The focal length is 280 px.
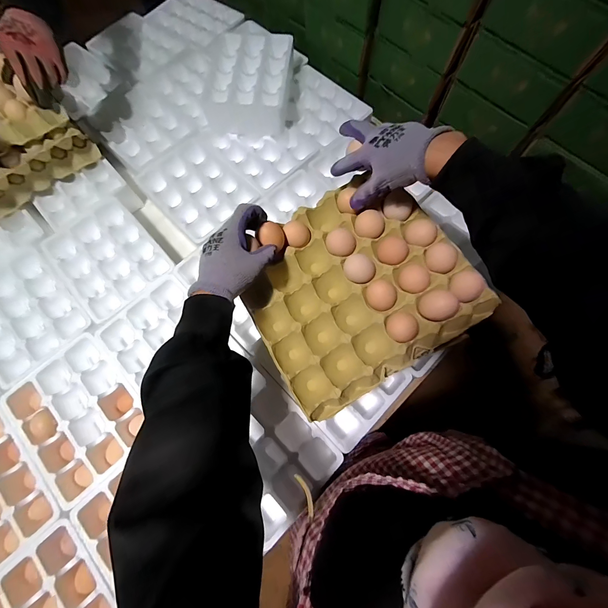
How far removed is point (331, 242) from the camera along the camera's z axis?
0.412 meters

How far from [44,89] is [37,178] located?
0.635ft

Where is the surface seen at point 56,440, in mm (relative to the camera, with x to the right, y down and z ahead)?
(-443, 245, 505)

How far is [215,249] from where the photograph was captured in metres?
0.334

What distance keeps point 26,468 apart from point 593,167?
1.151 m

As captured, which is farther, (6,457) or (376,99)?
(376,99)

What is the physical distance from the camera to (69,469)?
49.1 cm

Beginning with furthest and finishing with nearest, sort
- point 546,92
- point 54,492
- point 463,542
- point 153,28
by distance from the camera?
point 153,28
point 546,92
point 54,492
point 463,542

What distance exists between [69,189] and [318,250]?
0.652m

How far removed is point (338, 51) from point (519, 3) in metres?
0.423

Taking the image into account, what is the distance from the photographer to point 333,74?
81.3 centimetres

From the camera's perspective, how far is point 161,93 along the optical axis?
2.525ft

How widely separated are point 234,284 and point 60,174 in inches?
25.59

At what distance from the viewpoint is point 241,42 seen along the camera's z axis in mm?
713

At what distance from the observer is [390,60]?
0.679 meters

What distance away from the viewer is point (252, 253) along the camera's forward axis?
350 mm

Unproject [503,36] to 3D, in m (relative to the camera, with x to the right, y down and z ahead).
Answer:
(0.362, -0.486, 0.513)

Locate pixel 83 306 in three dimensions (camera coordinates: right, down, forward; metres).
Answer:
(-0.439, 0.005, 0.563)

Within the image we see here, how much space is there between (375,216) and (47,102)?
0.678m

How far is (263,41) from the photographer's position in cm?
72.1

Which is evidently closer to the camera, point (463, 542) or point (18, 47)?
point (463, 542)

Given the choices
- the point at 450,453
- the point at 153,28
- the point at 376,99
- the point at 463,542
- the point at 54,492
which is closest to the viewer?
the point at 463,542

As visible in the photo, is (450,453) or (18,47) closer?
(450,453)
